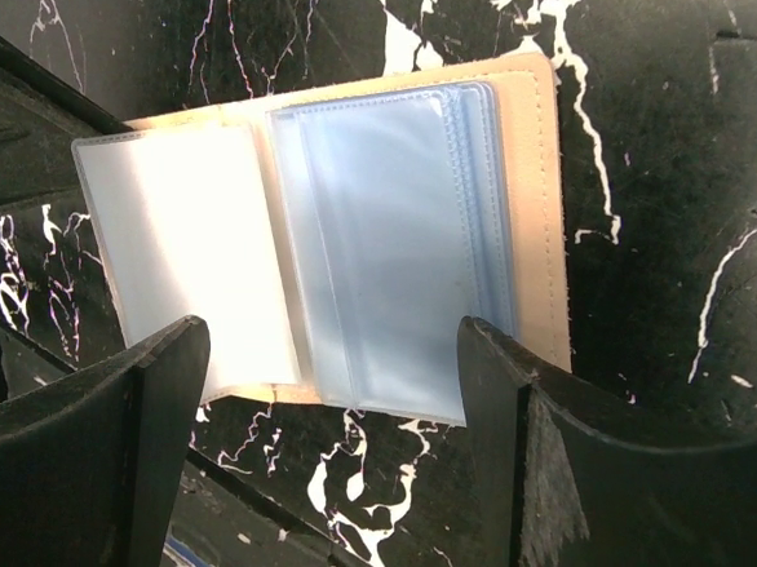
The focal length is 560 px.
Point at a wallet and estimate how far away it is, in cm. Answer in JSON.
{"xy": [332, 217], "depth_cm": 15.9}
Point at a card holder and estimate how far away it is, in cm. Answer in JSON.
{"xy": [386, 156], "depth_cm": 14.4}
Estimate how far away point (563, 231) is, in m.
0.14
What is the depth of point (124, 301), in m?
0.18
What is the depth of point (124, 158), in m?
0.17
